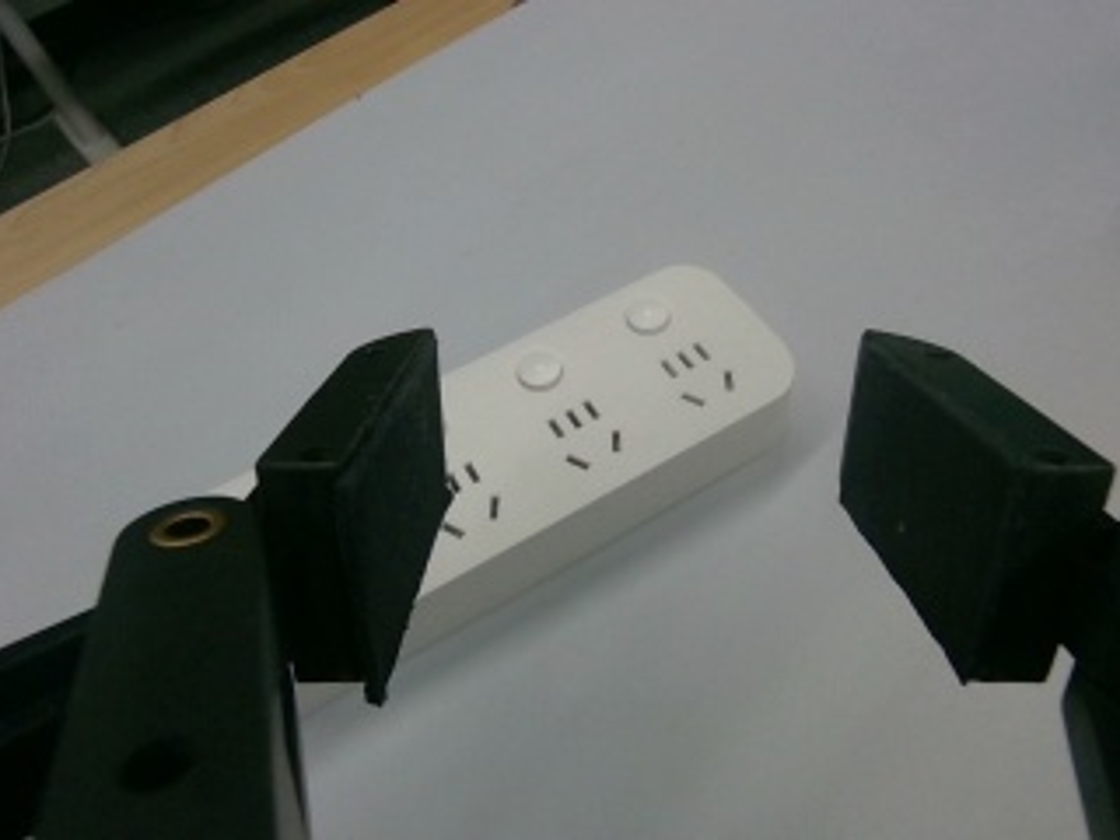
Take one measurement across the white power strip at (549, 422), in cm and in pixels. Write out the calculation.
Actual span ≈ 7.2 cm
Edges: (505, 346), (614, 533)
Span in the image = √((614 − 505)² + (533 − 346)²) = 216 px
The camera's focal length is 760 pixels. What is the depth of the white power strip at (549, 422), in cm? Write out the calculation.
Depth = focal length × actual span ÷ span in the image = 760 × 7.2 ÷ 216 = 25.3 cm
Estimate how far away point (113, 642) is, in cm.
6.0
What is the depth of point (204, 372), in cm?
30.4
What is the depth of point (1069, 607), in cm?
7.9
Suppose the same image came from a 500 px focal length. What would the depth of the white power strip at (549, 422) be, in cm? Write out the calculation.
Depth = focal length × actual span ÷ span in the image = 500 × 7.2 ÷ 216 = 16.7 cm
